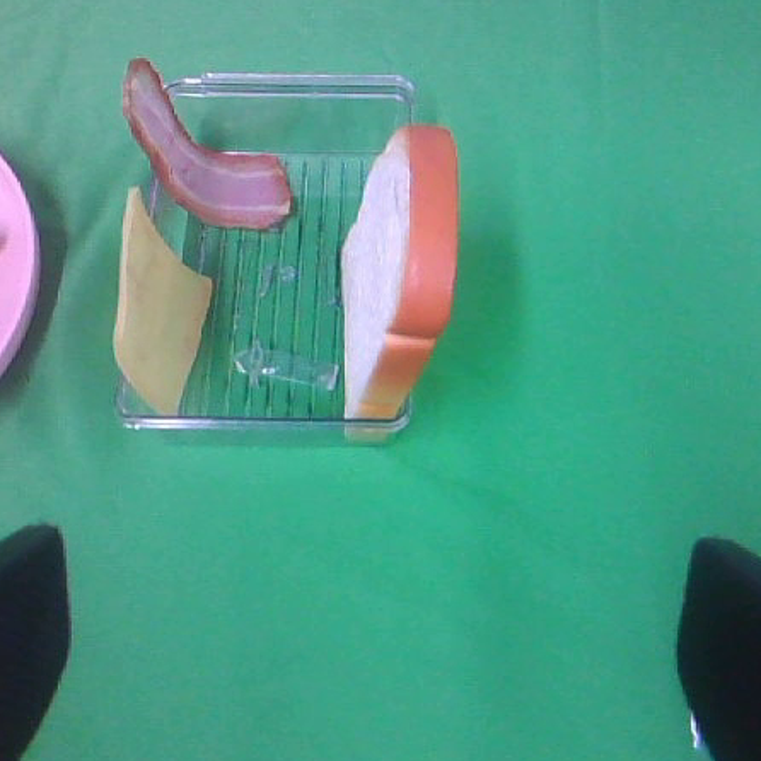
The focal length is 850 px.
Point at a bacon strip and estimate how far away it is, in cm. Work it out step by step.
Location: (229, 188)
Edge pixels: (123, 102), (281, 220)
Span in the image = √((281 − 123)² + (220 − 102)²) = 197 px
True span ≈ 10.2 cm
Distance = focal length × true span / span in the image = 850 × 10.2 / 197 = 44.0 cm
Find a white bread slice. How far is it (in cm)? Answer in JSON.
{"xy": [400, 256], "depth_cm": 31.7}
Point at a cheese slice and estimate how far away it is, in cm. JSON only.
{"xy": [164, 299], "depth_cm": 41.8}
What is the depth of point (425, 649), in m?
0.386
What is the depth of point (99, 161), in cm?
48.7
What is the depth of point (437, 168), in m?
0.319
